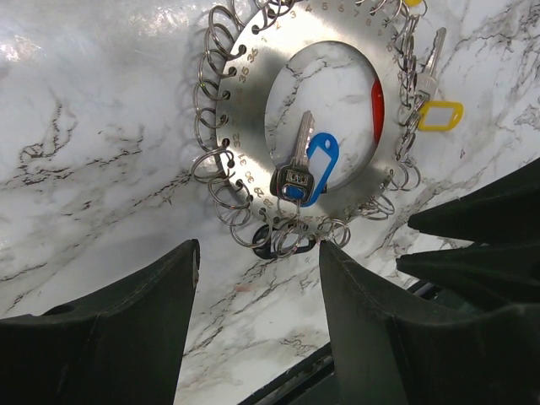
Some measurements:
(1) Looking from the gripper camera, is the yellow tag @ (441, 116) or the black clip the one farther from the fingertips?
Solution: The yellow tag.
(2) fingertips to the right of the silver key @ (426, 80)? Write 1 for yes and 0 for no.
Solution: 0
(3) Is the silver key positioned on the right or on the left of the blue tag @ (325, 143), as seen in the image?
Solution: Right.
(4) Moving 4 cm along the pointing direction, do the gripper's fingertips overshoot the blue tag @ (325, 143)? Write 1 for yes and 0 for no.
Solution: 0
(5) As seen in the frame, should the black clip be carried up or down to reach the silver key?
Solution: Up.
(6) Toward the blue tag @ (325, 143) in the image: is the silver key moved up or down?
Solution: Down.
